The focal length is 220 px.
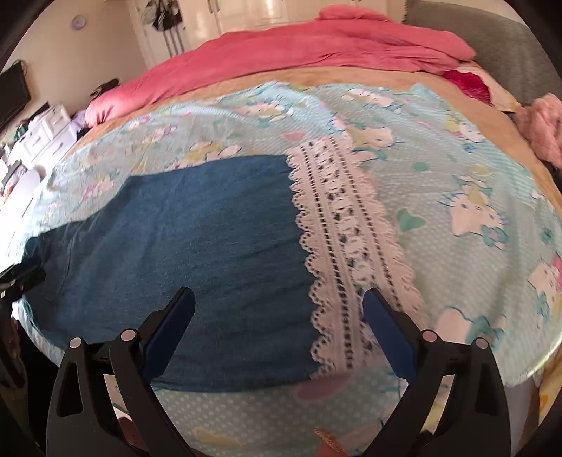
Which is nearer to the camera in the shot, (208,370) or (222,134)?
(208,370)

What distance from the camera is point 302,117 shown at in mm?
297

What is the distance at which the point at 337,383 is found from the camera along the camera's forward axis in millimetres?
100

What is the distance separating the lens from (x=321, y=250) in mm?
142

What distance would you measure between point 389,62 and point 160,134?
2.676ft

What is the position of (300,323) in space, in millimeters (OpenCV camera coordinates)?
(12, 53, 117)

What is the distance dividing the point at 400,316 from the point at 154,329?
103 mm

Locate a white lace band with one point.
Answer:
[337,246]

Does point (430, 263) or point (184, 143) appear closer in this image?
point (430, 263)

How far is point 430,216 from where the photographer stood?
0.157m

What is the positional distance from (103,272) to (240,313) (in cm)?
16.3

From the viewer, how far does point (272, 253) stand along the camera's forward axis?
0.488ft

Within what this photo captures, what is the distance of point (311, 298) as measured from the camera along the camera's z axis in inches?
4.88

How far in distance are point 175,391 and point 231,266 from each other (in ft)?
0.345

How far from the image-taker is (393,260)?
117 mm

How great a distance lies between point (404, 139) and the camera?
9.33 inches

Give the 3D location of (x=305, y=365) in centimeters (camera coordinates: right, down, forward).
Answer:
(1.5, 7.4, 10.2)

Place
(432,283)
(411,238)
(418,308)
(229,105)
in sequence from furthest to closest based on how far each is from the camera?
1. (229,105)
2. (411,238)
3. (432,283)
4. (418,308)
